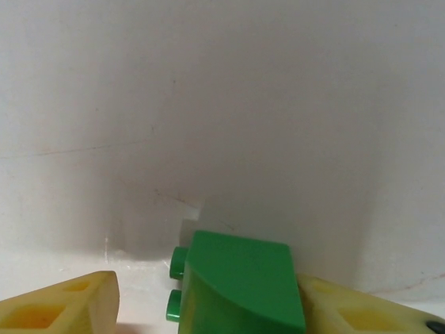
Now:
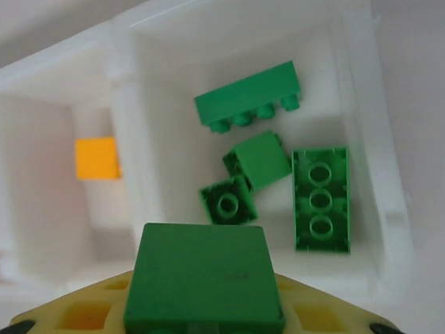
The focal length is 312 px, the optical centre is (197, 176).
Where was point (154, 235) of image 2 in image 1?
on the gripper
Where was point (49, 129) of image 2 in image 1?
out of view
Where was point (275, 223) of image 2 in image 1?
out of view
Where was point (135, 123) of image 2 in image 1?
out of view
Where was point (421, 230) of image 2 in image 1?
out of view
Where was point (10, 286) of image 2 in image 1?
out of view
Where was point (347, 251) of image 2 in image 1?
out of view
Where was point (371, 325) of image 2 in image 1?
on the gripper
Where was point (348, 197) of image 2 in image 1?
out of view
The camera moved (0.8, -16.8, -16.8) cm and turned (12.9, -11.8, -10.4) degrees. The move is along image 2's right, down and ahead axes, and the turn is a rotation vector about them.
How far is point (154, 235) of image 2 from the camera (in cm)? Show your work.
In image 1: it moves with the camera, so can't triangulate
Depth: about 7.8 cm
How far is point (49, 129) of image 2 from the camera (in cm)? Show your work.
In image 1: out of view, so can't triangulate
Depth: about 25.5 cm
